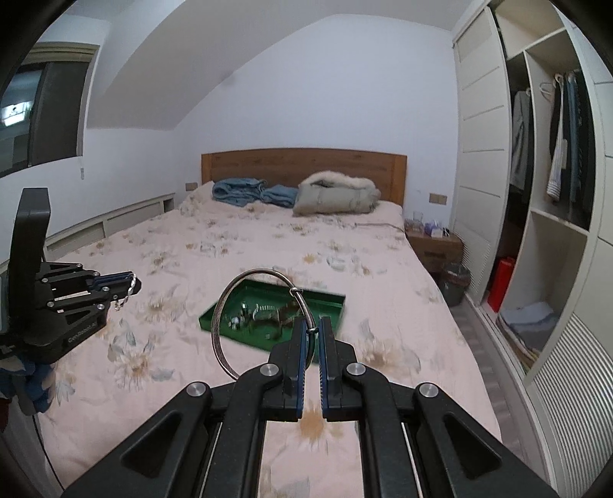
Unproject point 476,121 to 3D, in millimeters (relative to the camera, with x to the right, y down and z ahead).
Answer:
(1224, -1038, 1205)

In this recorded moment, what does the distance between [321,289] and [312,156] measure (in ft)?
4.817

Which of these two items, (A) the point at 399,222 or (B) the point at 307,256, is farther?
(A) the point at 399,222

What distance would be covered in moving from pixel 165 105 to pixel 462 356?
2.594 m

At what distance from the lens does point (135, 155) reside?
5.109 feet

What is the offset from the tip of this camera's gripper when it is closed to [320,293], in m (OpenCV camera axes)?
(0.020, 0.049, 0.489)

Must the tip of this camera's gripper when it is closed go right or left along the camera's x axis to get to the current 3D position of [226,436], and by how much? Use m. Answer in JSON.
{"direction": "left", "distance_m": 0.022}

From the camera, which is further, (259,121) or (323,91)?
(259,121)

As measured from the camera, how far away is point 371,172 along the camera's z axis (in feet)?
5.798

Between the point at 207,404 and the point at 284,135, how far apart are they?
209.4 centimetres

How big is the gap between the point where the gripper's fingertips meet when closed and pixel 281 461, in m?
0.266

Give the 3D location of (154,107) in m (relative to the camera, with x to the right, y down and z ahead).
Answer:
(-1.415, -1.375, 1.423)

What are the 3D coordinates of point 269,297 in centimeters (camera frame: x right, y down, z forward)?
(-11.6, 9.9, 64.0)

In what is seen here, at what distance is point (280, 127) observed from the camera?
1793 mm

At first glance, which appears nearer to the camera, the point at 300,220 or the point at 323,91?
the point at 300,220

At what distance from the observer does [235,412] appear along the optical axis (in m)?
0.054

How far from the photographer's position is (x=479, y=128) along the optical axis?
1.183 m

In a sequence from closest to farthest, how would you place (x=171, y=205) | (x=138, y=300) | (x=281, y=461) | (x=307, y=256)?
(x=281, y=461)
(x=138, y=300)
(x=307, y=256)
(x=171, y=205)

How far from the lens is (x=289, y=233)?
1.210 meters

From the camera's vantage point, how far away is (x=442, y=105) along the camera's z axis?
145.9 centimetres

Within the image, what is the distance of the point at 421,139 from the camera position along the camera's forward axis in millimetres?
1618

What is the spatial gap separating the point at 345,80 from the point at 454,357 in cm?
206.8

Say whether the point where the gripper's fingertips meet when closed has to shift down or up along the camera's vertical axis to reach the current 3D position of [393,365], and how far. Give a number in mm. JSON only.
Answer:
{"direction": "down", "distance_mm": 164}

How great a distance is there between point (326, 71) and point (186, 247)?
5.914 feet

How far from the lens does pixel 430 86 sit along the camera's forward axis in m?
1.416

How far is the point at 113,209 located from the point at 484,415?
2.462m

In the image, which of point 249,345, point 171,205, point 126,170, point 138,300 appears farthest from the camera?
point 171,205
